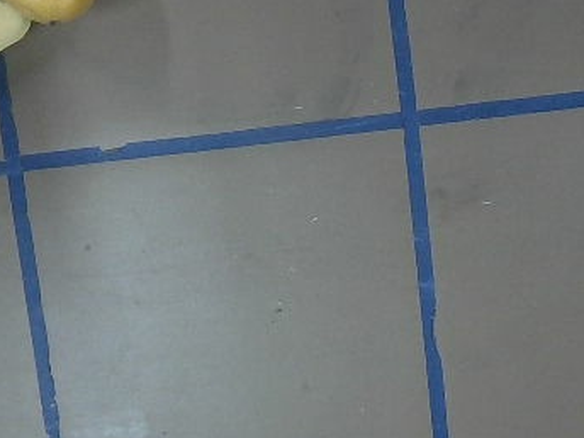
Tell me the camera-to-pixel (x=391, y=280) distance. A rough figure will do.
About 19 inches
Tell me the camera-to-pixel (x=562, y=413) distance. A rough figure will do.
About 19 inches
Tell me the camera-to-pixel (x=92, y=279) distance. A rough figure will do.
About 20 inches
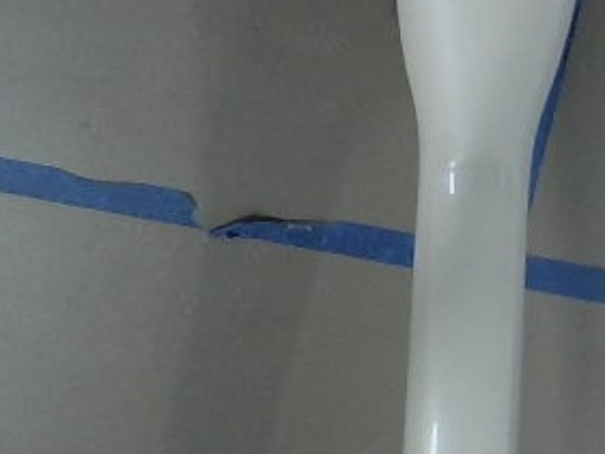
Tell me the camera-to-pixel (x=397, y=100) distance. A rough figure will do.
About 10 inches
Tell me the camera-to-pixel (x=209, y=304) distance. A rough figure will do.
About 11 inches
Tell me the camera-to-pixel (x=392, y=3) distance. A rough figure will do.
About 10 inches
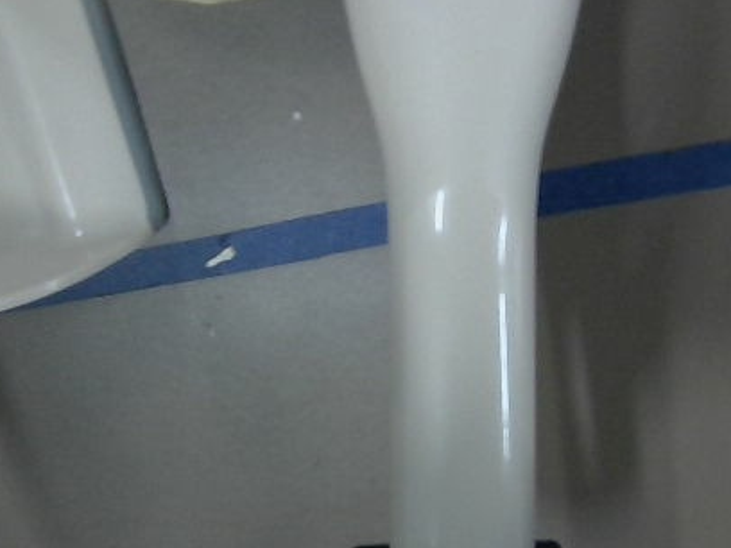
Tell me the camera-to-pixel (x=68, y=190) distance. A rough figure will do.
About 8 inches
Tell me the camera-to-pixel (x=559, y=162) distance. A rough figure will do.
About 7 inches
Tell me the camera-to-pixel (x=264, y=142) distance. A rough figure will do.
About 7 inches
